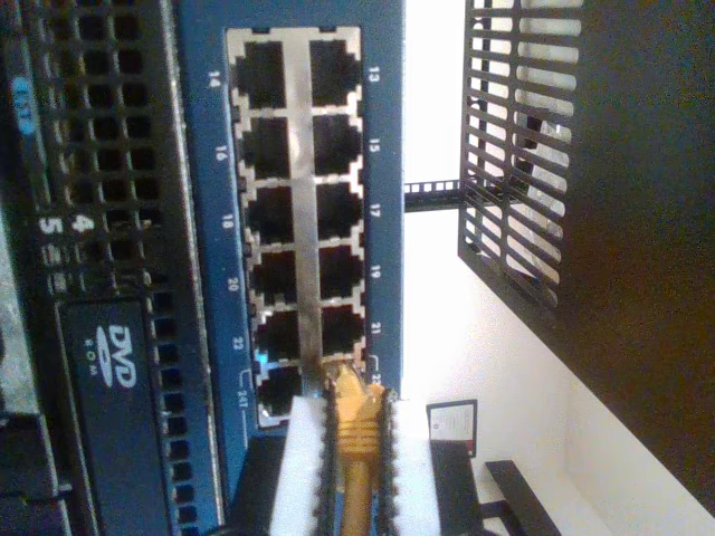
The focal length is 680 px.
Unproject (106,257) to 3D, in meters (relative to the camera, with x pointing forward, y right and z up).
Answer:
(0.126, -0.048, 0.001)

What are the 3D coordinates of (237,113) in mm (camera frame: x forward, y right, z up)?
(134, -25, 30)

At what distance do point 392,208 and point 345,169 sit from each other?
0.013 m

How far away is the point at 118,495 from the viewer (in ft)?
0.471

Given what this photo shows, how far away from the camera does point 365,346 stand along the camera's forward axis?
157mm

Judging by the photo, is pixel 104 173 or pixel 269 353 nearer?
pixel 104 173

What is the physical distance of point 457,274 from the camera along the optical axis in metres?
2.842

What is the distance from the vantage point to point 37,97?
115 millimetres

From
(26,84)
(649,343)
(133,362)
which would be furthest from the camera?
(649,343)

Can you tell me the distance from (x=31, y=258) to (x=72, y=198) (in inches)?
0.52

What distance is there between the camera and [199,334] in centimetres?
13.6

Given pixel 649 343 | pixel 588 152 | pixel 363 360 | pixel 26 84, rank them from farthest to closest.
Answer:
pixel 588 152, pixel 649 343, pixel 363 360, pixel 26 84

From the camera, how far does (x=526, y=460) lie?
132.96 inches

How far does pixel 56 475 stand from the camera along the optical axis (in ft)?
0.456

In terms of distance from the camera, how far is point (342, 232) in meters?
0.146

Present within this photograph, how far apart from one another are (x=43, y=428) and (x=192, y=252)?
0.150ft

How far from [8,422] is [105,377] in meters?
0.020

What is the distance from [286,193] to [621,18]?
251mm

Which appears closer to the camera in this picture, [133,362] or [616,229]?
[133,362]

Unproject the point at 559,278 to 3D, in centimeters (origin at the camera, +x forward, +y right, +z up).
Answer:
(41.2, 11.7, -0.8)

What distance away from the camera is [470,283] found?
2.876 meters

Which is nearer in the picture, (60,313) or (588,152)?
(60,313)

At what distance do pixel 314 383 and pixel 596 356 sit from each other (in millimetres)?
259
